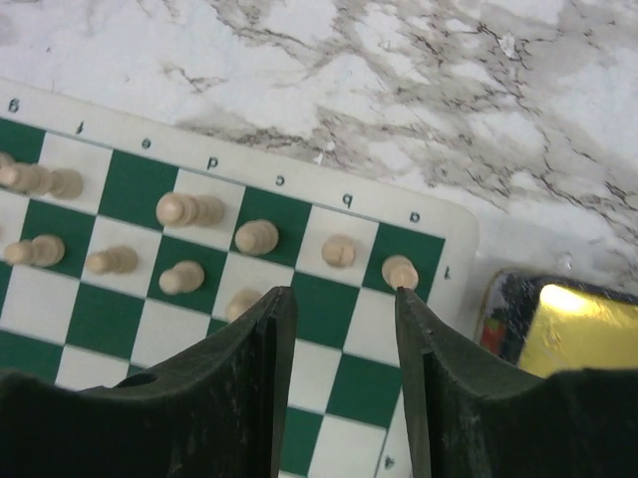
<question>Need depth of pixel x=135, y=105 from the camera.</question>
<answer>Approx. 0.241m.</answer>
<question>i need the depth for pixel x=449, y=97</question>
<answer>Approx. 0.228m.</answer>
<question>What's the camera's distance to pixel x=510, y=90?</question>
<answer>Approx. 0.225m.</answer>
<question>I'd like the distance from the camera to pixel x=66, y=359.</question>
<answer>Approx. 0.249m.</answer>
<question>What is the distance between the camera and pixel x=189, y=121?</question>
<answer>Approx. 0.240m.</answer>
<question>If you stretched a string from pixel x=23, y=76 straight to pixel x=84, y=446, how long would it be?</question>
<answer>Approx. 0.264m.</answer>
